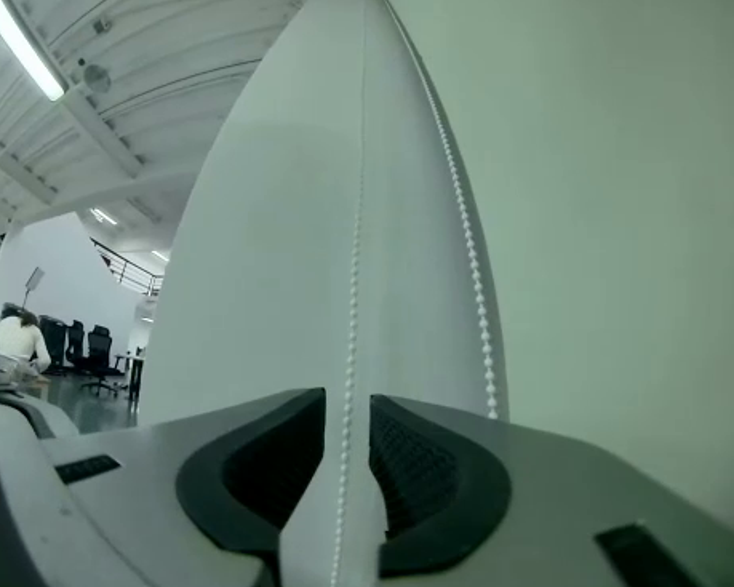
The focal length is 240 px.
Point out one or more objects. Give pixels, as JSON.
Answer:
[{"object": "bead chain", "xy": [355, 267]}]

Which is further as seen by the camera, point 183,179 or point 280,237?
point 183,179

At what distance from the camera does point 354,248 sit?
15.6 cm

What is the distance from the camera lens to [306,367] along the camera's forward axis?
140 millimetres

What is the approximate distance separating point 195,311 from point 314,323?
0.084 metres

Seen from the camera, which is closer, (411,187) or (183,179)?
(411,187)

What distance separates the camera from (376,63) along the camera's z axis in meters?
0.238

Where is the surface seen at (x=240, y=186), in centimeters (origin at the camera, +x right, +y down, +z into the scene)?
(-10.4, -8.8, 17.3)

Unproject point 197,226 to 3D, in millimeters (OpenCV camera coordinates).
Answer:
(-134, -52, 161)

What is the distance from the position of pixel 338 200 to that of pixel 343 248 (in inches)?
1.58

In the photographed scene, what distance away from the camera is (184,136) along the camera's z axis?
1324 mm

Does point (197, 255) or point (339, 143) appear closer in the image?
point (197, 255)

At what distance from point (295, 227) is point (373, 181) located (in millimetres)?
69

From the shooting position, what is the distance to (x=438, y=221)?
157 millimetres

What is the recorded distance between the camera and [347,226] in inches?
6.33

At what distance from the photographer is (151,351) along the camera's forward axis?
0.430 ft

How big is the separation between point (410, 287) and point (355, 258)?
0.129 feet

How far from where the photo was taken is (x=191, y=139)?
53.59 inches
